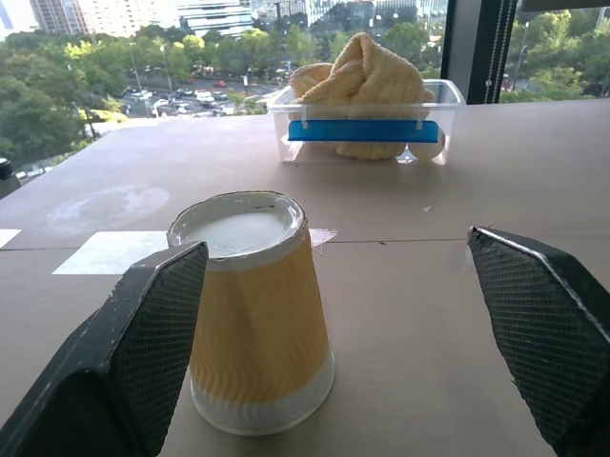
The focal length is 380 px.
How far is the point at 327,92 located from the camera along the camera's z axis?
0.400 metres

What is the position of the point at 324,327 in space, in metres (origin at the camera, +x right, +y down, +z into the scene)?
(0.009, 0.046, 0.178)

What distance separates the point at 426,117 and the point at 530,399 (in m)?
0.358

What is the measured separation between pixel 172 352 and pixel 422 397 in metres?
0.130

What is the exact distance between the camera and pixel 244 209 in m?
0.164

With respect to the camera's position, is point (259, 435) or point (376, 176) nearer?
point (259, 435)

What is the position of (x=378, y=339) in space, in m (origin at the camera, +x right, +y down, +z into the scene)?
(0.039, 0.058, 0.200)

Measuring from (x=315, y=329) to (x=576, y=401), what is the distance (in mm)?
113

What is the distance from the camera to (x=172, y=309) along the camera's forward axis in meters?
0.077

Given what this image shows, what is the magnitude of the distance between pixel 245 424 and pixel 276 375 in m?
0.025

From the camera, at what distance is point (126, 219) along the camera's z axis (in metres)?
0.357

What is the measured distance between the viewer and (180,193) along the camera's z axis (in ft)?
1.316

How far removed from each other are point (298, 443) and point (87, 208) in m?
0.337

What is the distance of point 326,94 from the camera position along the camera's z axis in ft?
1.313

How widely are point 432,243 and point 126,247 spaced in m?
0.245

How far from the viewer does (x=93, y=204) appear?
1.292 feet

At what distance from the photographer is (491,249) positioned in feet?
0.297

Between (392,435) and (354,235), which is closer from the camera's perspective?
(392,435)

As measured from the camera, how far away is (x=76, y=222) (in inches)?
14.06

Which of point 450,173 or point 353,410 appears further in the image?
point 450,173

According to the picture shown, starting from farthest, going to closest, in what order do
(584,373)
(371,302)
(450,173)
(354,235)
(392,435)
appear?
(450,173) → (354,235) → (371,302) → (392,435) → (584,373)

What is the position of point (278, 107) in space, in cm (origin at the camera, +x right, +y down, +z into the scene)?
(-2.9, -13.6, 41.1)

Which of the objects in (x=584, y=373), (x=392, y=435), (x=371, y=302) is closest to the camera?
(x=584, y=373)
